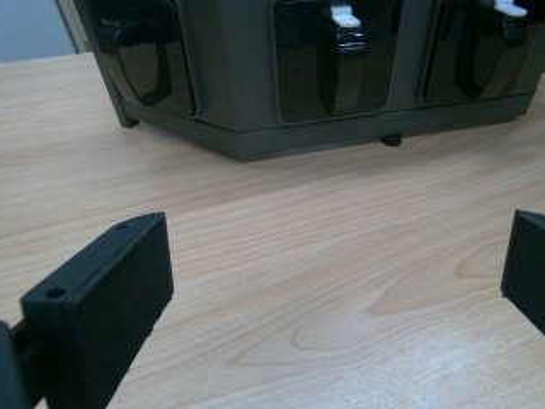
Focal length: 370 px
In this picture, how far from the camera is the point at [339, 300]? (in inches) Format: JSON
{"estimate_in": 7.3}
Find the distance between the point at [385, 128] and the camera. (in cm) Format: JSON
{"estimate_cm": 28.5}
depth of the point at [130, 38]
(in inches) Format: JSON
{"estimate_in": 9.1}
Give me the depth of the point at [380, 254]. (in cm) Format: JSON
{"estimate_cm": 20.8}
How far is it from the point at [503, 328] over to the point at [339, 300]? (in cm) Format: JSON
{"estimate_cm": 7.8}
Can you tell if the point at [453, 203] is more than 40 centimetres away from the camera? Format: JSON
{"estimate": false}
